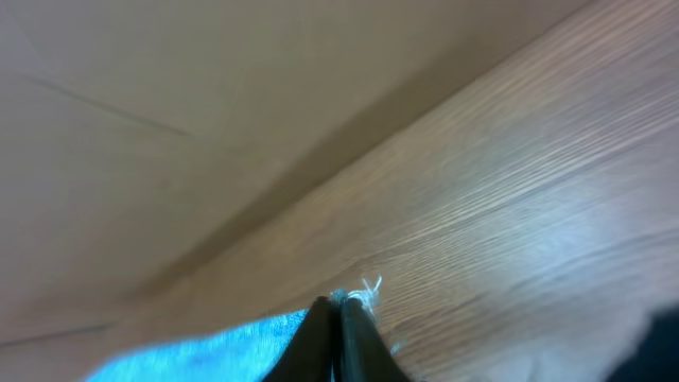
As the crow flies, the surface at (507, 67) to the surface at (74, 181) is 55.8 centimeters.
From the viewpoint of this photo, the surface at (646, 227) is 32.8 centimeters away.
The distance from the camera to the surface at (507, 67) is 44.4 centimeters.
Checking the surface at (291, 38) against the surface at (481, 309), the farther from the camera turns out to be the surface at (481, 309).
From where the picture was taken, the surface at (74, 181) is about 40.9 centimeters away.
